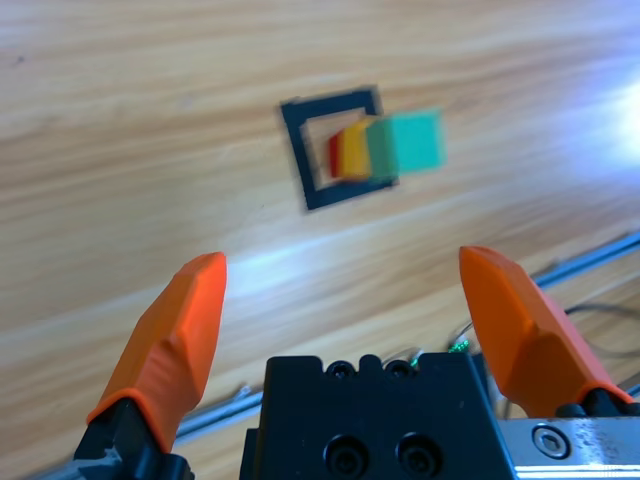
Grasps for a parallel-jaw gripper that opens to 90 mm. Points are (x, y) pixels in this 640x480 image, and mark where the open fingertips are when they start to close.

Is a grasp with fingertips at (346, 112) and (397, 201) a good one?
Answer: Yes

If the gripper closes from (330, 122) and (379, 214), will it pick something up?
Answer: No

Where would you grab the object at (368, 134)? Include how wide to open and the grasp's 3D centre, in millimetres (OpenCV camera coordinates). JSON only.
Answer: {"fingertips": [[377, 103], [409, 189]], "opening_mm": 71, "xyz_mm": [58, -74, 303]}

